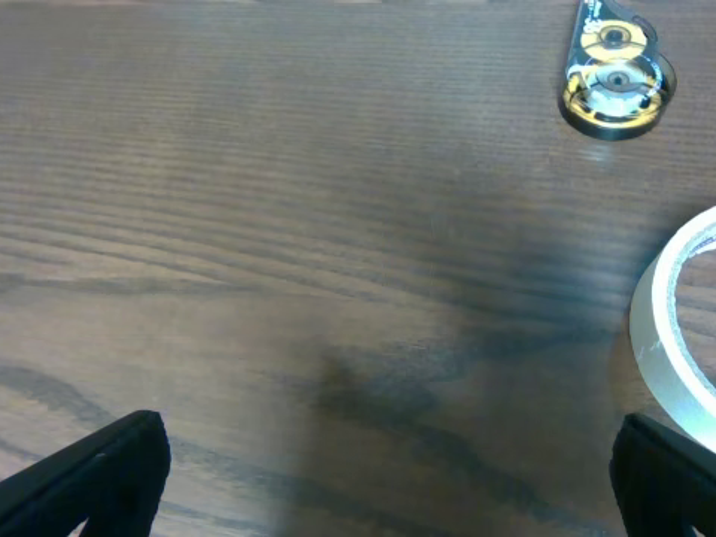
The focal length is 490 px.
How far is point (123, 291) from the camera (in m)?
0.213
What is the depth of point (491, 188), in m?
0.211
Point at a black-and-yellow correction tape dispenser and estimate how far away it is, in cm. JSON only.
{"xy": [618, 73], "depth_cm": 21.3}
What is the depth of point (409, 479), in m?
0.165
